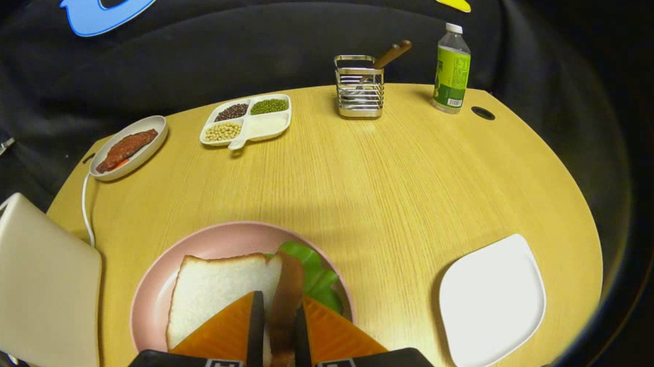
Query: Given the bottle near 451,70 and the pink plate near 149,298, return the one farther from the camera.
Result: I think the bottle.
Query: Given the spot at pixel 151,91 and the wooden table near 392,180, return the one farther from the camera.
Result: I think the spot at pixel 151,91.
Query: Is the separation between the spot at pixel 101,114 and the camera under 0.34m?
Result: Nope.
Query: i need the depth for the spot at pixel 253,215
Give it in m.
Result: It's about 0.260m away.
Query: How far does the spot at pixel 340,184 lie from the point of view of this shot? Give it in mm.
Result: Roughly 288mm.
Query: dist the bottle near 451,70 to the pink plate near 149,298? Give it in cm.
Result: Roughly 56.9cm in a straight line.
